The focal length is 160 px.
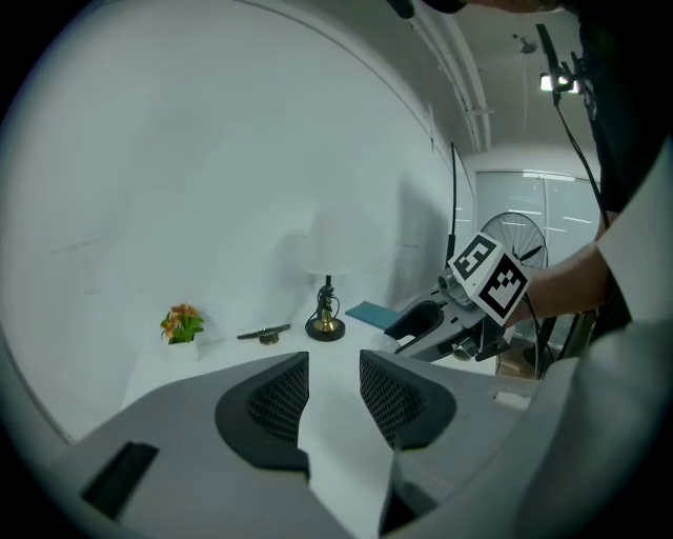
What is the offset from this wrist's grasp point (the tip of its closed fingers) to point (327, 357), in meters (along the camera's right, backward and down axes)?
(-0.032, -0.294, 0.188)

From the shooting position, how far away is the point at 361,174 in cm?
67.2

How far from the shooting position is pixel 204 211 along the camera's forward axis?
337 millimetres

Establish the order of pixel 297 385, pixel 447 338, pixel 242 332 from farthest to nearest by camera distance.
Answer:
pixel 242 332
pixel 447 338
pixel 297 385

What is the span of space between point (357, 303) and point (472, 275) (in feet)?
2.17

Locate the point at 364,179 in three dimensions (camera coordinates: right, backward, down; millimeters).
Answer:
(133, -690, -429)

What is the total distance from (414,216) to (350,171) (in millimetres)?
679

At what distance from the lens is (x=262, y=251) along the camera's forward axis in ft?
1.50

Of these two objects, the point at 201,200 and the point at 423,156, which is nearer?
the point at 201,200

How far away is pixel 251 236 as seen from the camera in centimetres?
43.1

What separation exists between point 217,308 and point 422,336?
19.64 inches

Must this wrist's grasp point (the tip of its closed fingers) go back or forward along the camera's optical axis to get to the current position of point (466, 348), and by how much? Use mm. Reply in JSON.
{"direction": "forward", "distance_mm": 31}

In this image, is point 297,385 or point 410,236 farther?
point 410,236

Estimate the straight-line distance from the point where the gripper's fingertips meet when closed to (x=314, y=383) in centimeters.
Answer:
29.4

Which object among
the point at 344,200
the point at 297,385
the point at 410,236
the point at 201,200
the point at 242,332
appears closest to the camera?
the point at 297,385

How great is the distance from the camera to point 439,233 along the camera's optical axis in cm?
149.4

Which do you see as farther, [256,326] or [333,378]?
[256,326]

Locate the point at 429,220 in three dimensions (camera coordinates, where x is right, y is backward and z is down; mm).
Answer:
(837, -1275, -441)

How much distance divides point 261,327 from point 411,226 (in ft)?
3.58

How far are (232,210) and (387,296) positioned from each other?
0.90 m

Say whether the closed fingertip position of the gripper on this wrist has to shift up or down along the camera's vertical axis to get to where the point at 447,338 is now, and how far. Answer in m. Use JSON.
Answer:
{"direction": "down", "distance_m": 0.020}

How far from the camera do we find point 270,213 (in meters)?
0.46

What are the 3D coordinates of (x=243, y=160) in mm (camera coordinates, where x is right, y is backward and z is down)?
(-270, -371, -319)

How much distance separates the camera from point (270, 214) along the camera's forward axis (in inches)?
17.92

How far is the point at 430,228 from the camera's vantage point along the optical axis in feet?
4.28

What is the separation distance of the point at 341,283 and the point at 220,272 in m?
0.46

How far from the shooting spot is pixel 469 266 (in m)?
0.14
